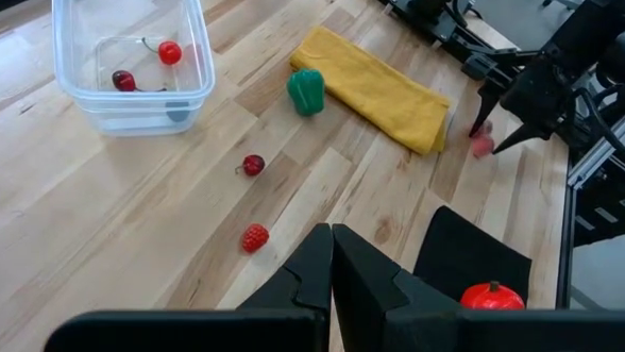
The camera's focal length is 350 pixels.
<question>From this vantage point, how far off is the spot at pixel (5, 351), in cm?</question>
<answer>Approximately 23.9 cm.</answer>
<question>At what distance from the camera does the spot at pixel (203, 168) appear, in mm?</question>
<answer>Approximately 356 mm.</answer>
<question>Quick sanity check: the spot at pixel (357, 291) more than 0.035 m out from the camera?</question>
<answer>Yes.</answer>
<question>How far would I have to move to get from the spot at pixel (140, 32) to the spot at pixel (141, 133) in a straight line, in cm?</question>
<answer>Approximately 14.6 cm.</answer>
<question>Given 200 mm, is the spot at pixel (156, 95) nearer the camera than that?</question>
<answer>No.</answer>
